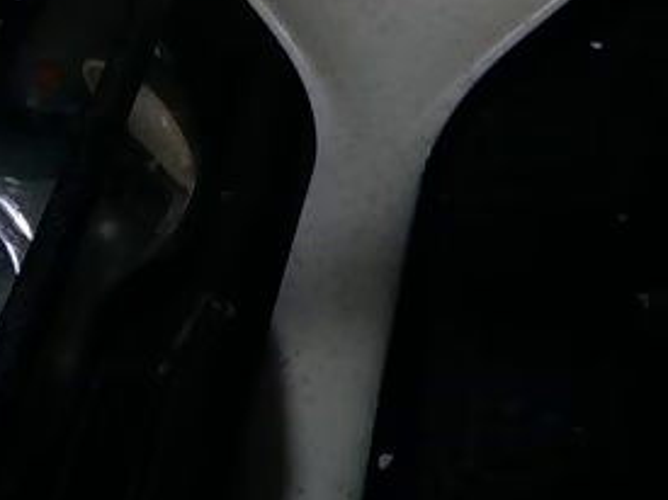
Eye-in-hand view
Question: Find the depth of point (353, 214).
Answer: The photo places point (353, 214) at a depth of 4.4 inches.

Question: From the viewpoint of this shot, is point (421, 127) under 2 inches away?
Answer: no

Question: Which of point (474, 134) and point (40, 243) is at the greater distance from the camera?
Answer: Comparing point (40, 243) and point (474, 134), the more distant object is point (474, 134).

